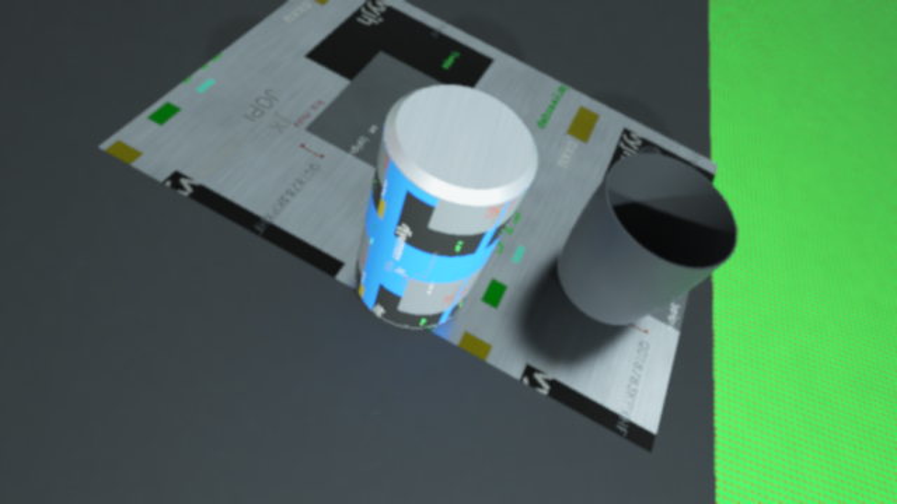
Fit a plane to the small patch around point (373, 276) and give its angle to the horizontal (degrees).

90

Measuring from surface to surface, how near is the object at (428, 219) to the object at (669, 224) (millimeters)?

58

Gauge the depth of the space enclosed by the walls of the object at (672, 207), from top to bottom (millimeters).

74

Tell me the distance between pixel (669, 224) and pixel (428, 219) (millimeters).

195

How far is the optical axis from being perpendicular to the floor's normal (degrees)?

54

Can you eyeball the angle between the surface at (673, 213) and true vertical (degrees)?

3

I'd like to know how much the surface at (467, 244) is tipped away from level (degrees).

90

